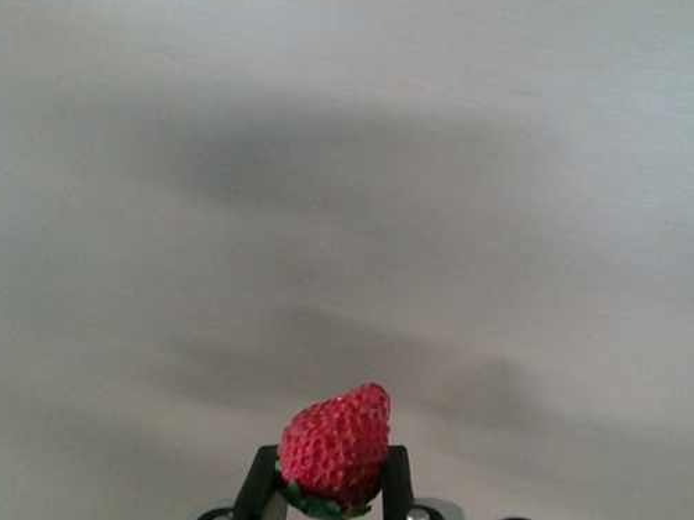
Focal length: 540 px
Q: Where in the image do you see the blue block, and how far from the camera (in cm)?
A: can't see any blue block
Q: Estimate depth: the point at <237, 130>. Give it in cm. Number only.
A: 21.1
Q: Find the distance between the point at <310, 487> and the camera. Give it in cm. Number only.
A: 12.9
